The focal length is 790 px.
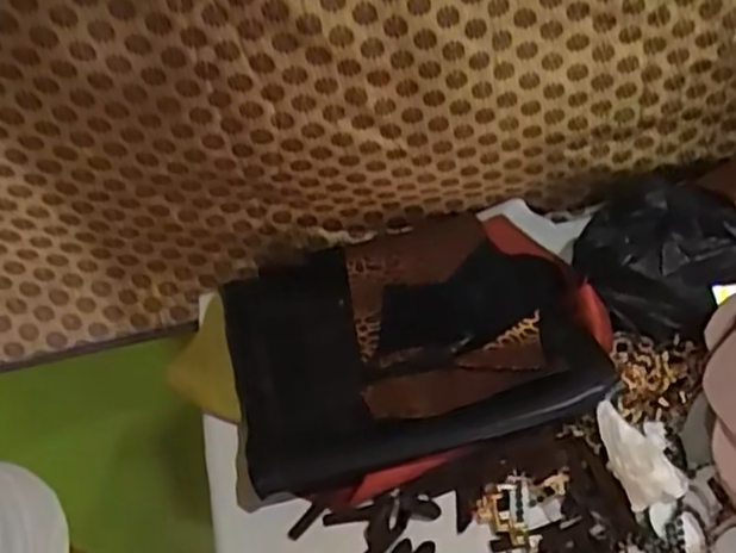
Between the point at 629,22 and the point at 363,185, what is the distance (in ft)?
0.75

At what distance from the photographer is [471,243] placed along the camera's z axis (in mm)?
657

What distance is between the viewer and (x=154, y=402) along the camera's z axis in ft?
2.87

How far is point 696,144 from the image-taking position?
0.65 meters

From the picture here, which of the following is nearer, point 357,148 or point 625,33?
point 625,33

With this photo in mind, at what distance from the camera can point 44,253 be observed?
66.4cm

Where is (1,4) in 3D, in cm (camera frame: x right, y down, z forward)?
(-21.9, -16.3, 47.3)

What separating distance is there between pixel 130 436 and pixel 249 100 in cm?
51.8

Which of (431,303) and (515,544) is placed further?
(431,303)

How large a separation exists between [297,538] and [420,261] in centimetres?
24.0

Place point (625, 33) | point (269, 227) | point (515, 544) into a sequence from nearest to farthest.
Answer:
point (515, 544) → point (625, 33) → point (269, 227)

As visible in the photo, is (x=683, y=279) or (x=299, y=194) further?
(x=299, y=194)

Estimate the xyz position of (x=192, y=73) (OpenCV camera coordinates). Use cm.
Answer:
(-11.6, -13.4, 52.0)

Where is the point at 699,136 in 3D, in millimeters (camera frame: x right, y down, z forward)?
(267, -113, 636)

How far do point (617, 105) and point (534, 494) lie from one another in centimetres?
29.3

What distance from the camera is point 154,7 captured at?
0.49 metres

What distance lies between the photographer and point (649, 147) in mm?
637

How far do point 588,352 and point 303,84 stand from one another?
0.26m

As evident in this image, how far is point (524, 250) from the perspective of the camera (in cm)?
64.0

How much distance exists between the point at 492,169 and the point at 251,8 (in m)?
0.24

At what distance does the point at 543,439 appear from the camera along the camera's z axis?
51.0 centimetres

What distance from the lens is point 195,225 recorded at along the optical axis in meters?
0.66

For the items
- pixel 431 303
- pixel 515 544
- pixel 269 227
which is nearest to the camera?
pixel 515 544
